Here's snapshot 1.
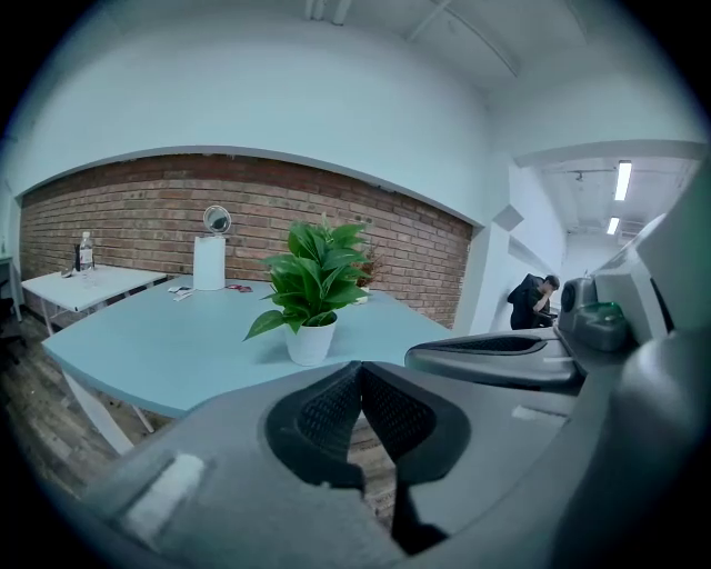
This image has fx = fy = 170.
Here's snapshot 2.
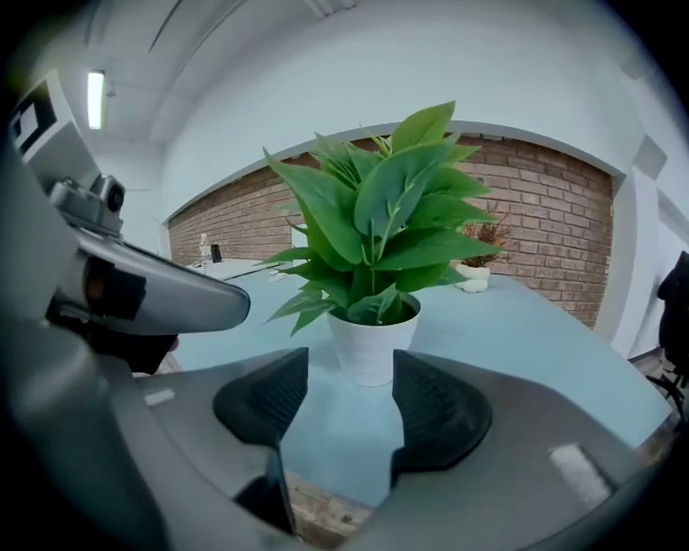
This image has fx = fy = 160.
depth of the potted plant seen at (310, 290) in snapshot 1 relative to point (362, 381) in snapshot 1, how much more Around 14.6 centimeters.
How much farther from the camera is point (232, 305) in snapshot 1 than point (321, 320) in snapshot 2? 16.7 centimeters.
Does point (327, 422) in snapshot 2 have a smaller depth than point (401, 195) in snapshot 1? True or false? True.
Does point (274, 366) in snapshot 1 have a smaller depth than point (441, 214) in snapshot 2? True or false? False.
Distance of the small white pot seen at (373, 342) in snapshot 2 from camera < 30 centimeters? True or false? True.
